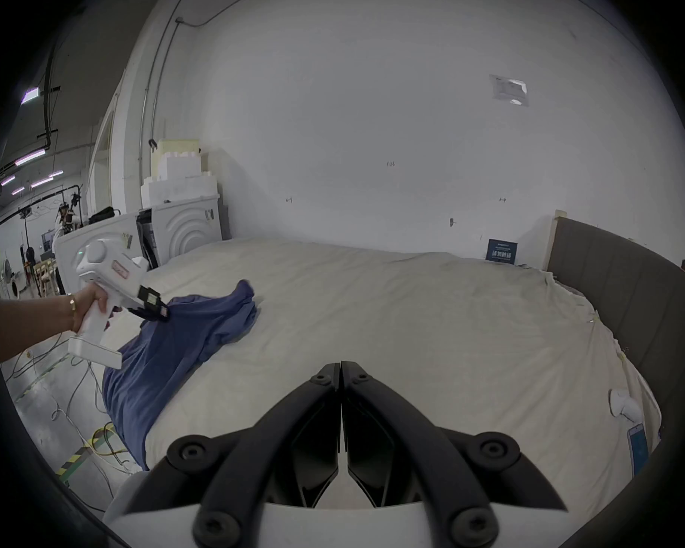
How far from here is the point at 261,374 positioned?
1.155 feet

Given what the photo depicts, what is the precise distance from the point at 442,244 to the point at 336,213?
620 mm

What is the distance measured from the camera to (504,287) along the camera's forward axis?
627mm

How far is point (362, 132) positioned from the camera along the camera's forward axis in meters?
0.982

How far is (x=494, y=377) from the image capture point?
30.9 cm

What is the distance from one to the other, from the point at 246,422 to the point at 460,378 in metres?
0.377

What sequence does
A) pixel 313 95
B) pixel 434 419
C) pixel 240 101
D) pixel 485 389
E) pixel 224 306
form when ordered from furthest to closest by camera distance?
pixel 240 101 > pixel 313 95 > pixel 224 306 > pixel 485 389 > pixel 434 419

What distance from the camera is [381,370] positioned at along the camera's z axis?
1.204ft

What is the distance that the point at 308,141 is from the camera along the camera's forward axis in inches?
43.25

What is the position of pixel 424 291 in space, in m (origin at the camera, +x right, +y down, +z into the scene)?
(0.259, 0.055, 0.639)

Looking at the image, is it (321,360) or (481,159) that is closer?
(321,360)

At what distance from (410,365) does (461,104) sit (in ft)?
3.920

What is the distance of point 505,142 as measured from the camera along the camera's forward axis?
0.724m

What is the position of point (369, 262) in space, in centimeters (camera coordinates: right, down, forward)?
(11.4, -4.9, 90.0)

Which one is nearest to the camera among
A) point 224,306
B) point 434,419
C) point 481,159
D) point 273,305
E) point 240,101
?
point 434,419

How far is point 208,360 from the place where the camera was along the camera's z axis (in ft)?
1.198

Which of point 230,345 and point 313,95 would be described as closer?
point 230,345

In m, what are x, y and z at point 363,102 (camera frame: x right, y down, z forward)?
(0.110, -0.934, 0.910)

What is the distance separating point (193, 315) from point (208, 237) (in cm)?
118.6

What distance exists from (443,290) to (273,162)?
1253mm

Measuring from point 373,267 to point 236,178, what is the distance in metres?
1.275

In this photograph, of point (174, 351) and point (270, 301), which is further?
point (270, 301)

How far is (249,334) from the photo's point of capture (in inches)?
17.90
